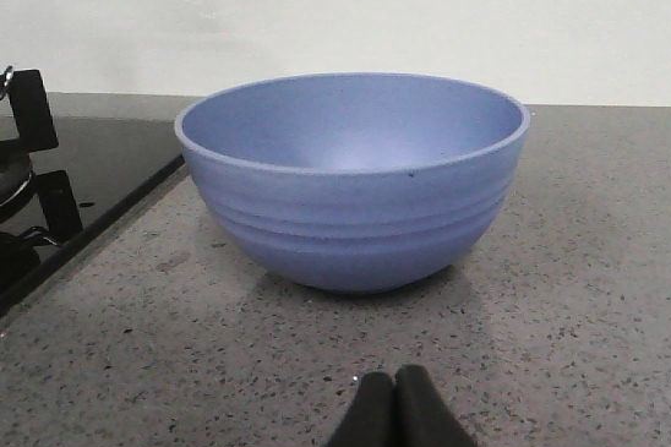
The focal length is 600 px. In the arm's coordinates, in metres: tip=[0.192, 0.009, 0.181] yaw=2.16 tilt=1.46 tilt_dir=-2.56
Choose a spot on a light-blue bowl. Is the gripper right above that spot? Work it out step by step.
Light-blue bowl: pixel (352, 181)
Going straight down, the gripper lands: below the picture
Error right in the picture ≈ -0.013 m
Error up in the picture ≈ 0.095 m
Picture right, in the arm's axes = (cos(yaw), sin(yaw)) = (cos(2.16), sin(2.16)) = (-0.556, 0.831)
Picture up, in the arm's axes = (-sin(yaw), cos(yaw)) = (-0.831, -0.556)
Move = error right × picture right + error up × picture up = -0.013 × (-0.556, 0.831) + 0.095 × (-0.831, -0.556) = (-0.072, -0.064) m
New position = tip + move = (0.192, 0.009) + (-0.072, -0.064) = (0.120, -0.055) m
Distance to move = √((-0.072)² + (-0.064)²) = 0.096 m
Lined up (within 0.02 m)? 0.096 ≥ 0.02, so no
